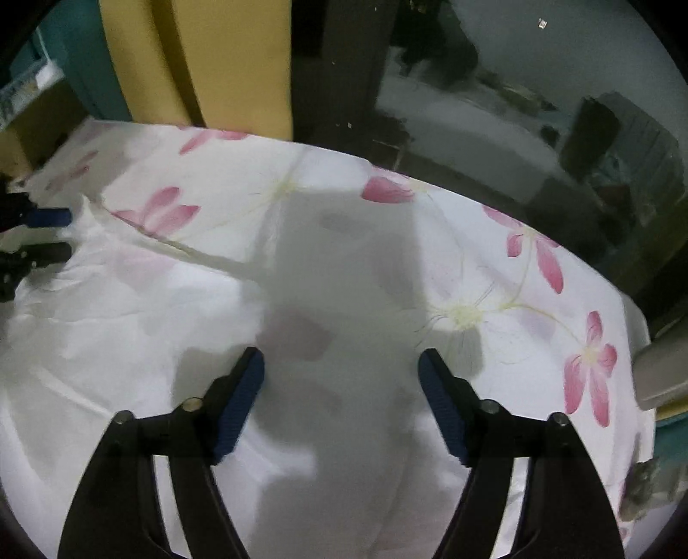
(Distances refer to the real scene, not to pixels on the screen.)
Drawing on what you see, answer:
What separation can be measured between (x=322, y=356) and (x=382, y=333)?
0.104 feet

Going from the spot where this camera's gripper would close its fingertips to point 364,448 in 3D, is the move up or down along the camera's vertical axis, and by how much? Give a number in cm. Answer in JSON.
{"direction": "down", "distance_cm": 3.5}

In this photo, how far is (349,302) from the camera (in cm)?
13.7

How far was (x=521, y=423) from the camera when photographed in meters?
0.066

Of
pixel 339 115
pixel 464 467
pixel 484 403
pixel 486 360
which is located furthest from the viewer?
pixel 339 115

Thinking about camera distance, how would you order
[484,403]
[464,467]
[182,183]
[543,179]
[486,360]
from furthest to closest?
1. [543,179]
2. [182,183]
3. [486,360]
4. [464,467]
5. [484,403]

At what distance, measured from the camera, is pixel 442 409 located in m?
0.083

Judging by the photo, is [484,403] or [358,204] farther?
[358,204]

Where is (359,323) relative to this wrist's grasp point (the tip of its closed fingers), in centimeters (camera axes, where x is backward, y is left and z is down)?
(-0.2, -0.7, -1.8)

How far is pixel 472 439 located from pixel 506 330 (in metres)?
0.095

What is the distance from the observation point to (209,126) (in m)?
0.211

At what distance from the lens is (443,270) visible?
15.3 cm

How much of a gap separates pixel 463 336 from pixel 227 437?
0.123 metres

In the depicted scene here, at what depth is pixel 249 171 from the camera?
0.605 feet

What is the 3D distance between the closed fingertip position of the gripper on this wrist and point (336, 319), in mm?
20

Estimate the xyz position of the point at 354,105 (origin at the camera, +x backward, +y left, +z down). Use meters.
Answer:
(-0.219, -0.012, -0.181)

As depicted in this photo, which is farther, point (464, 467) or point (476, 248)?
point (476, 248)

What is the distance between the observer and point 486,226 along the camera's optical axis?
17.9cm

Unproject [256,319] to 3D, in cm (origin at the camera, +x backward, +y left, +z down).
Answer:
(-12.6, 4.3, 1.7)

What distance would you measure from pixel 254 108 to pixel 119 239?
156 millimetres

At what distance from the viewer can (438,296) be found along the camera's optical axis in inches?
5.66

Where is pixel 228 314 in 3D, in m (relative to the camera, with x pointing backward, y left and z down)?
(-0.126, 0.058, 0.014)

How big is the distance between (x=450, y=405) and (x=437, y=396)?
0.041 feet

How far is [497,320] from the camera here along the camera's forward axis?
139 mm

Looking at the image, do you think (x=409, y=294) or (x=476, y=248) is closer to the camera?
(x=409, y=294)

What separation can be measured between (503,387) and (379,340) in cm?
7.7

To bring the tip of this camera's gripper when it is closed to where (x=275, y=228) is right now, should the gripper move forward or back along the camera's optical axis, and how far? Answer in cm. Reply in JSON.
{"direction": "forward", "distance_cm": 2.8}
